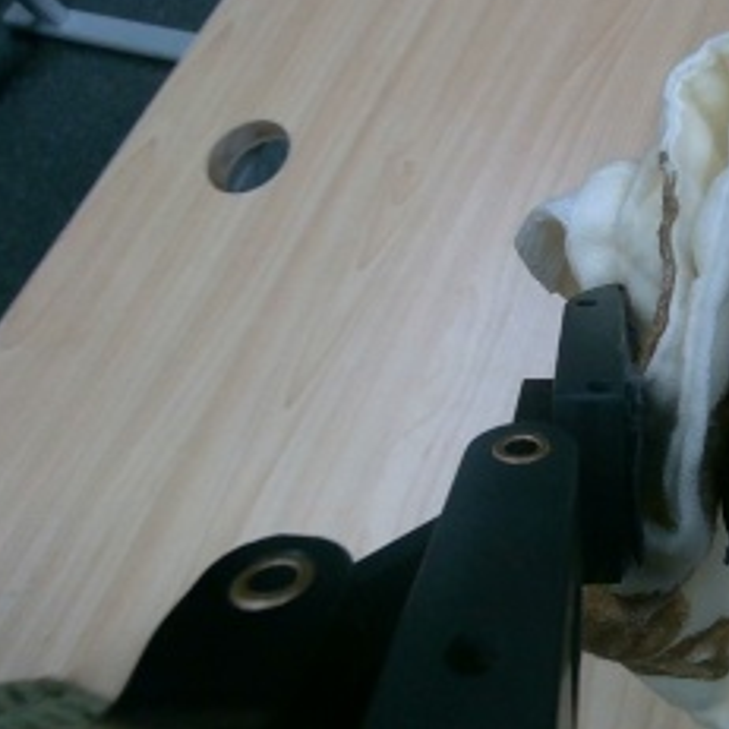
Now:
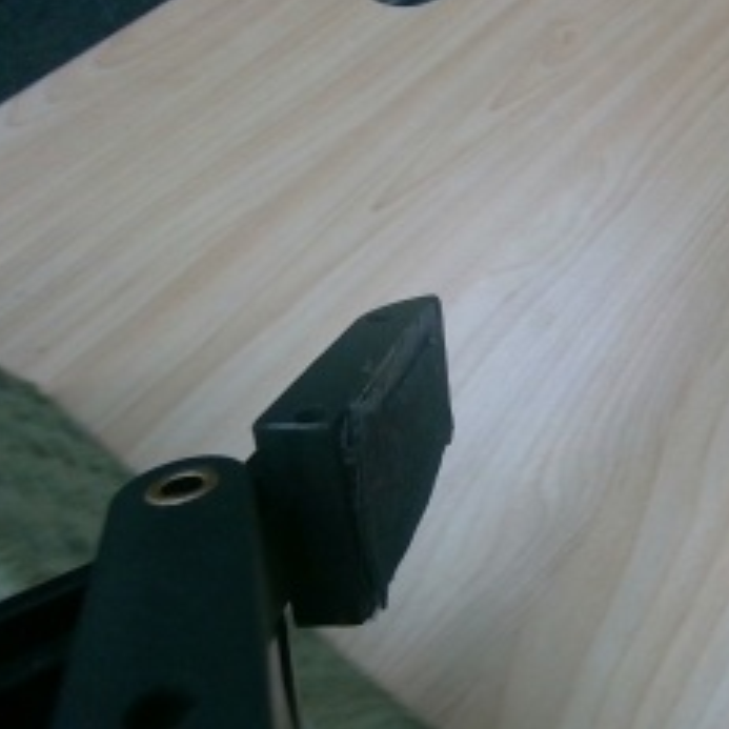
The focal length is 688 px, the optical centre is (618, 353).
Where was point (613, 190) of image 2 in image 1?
[490, 313]
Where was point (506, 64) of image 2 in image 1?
[360, 217]
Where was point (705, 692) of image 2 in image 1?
out of view
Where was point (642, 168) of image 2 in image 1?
[509, 281]
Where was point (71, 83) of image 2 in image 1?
out of view
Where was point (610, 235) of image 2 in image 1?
[498, 359]
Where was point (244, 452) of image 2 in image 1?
hidden
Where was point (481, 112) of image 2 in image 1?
[351, 274]
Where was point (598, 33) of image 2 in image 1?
[434, 152]
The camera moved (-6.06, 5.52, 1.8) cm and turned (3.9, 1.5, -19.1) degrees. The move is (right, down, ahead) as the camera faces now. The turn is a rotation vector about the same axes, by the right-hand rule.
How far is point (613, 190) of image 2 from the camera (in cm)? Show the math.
Match in image 1: (490, 313)
Lens distortion: small
Corrected for the turn = (490, 313) rotated by (-3.9, -1.5, 19.1) degrees = (485, 316)
Disparity in x = 485 - 613 = -128 px
Pixels from centre = 485 - 618 = -133 px
Depth = (focal length · move right - pixels from centre · move ahead) / disparity = (688 · (-6.06) - (-133) · 1.8) / (-128) = (-4169.28 - (-239.4)) / (-128) = -3929.88 / (-128) = 30.7 cm
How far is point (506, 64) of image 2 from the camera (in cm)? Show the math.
Match in image 1: (360, 217)
Lens distortion: small
Corrected for the turn = (360, 217) rotated by (-3.9, -1.5, 19.1) degrees = (395, 184)
Disparity in y = 184 - 64 = 120 px
Pixels from centre = 184 - 353 = -169 px
Depth = (focal length · move down - pixels from centre · move ahead) / disparity = (688 · 5.52 - (-169) · 1.8) / 120 = (3797.76 - (-304.2)) / 120 = 4101.96 / 120 = 34.2 cm
